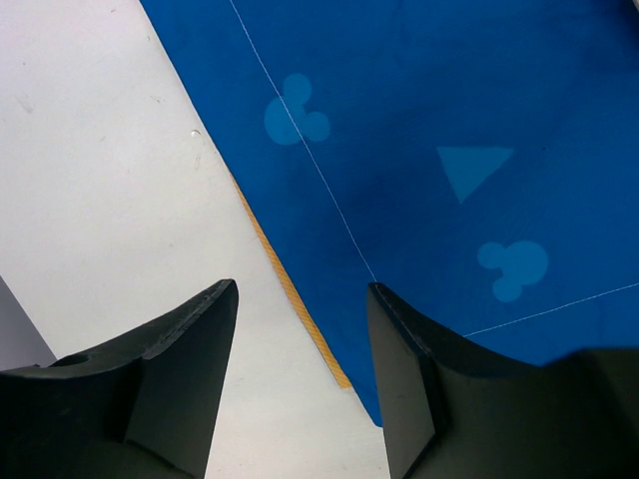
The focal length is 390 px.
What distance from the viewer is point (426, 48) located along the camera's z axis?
0.594 ft

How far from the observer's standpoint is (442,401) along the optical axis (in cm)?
6.8

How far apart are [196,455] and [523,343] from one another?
18.8 centimetres

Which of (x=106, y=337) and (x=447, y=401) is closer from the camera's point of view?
(x=447, y=401)

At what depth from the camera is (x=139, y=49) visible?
21.1 cm

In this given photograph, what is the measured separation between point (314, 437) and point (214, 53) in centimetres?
24.9

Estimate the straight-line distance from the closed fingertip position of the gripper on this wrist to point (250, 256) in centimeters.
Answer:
9.5

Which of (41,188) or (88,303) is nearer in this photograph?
(41,188)

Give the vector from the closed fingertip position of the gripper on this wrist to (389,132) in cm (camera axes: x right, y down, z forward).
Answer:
(4.3, -7.4, 4.7)

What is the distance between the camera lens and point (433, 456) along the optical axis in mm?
75

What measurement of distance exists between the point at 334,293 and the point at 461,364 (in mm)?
159

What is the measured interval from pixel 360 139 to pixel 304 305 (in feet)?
0.339

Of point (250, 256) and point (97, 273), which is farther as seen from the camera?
point (97, 273)

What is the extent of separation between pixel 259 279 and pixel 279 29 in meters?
0.138

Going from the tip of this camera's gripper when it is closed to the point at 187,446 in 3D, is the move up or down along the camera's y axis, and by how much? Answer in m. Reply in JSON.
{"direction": "down", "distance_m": 0.032}

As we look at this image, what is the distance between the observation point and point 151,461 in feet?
0.248

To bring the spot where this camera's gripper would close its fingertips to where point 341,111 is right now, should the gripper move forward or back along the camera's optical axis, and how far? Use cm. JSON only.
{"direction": "forward", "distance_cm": 4.8}

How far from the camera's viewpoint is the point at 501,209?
197 millimetres

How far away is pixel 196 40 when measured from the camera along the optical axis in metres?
0.200

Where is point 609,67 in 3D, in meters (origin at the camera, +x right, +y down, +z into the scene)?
(0.129, -0.079, 0.170)

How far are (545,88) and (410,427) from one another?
0.167 metres

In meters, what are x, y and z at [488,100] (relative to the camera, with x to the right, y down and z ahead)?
(0.082, -0.069, 0.183)

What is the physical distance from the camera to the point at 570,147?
0.598 feet

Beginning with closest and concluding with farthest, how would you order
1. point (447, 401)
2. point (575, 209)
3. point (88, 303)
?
point (447, 401)
point (575, 209)
point (88, 303)

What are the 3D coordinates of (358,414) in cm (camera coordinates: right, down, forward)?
(2.9, 11.1, 25.7)

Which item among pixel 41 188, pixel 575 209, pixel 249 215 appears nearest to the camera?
pixel 575 209

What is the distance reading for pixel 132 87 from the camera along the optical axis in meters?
0.218
